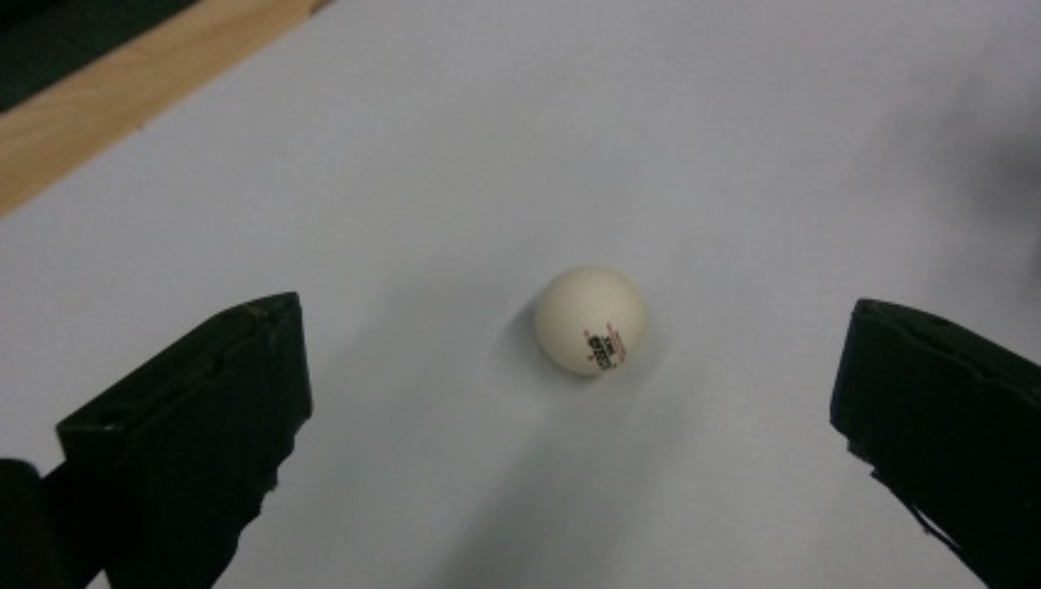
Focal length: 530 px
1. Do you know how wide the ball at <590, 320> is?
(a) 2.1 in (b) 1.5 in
(b) 1.5 in
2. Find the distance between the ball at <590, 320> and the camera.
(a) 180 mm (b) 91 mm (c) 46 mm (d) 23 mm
(a) 180 mm
